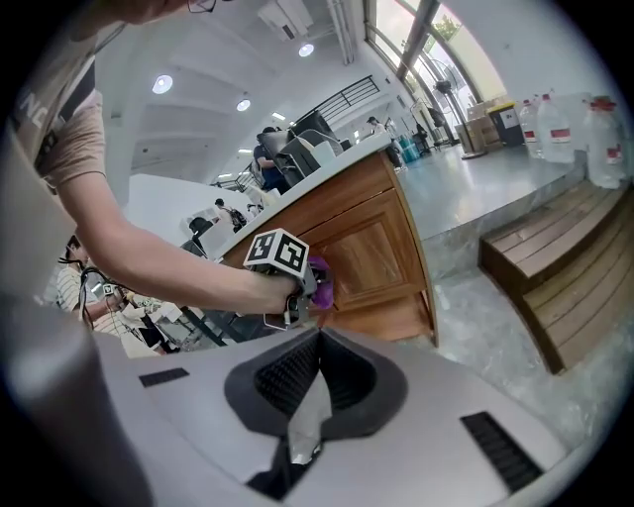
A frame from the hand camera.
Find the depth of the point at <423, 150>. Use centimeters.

355.2 centimeters

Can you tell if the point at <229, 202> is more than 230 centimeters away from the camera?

Yes

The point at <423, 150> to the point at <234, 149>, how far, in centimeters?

679.5 centimeters

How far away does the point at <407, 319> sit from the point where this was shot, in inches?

22.2 inches

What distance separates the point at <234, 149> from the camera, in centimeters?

472.0 centimeters

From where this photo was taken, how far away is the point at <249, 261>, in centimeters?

23.1 centimeters

